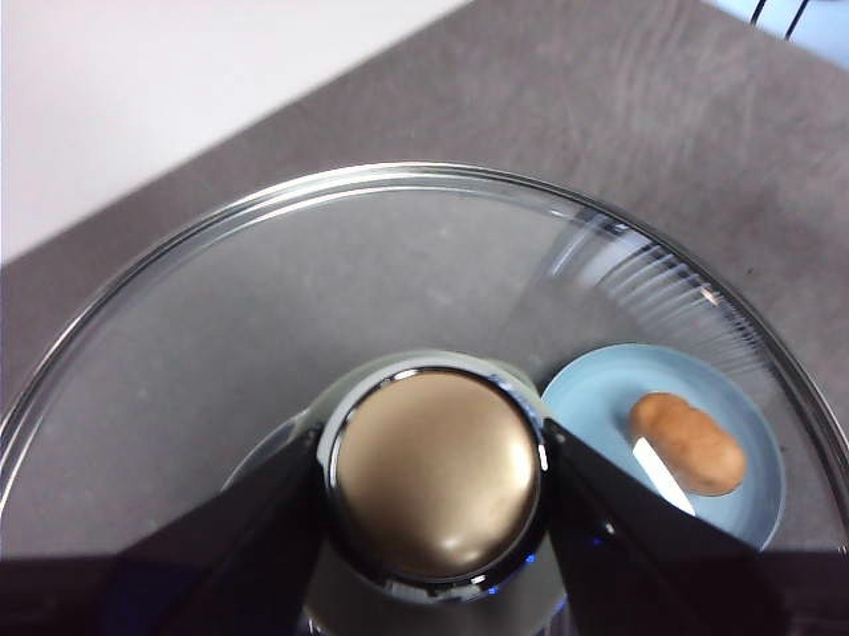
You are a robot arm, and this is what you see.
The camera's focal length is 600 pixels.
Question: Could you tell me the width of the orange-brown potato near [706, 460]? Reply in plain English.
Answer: Somewhere near 50 mm.

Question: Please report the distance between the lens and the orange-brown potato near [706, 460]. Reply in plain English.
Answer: It's roughly 451 mm from the lens.

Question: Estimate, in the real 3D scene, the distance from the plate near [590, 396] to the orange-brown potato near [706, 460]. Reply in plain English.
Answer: Approximately 112 mm.

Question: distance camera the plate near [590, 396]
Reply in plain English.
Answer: 536 mm or so.

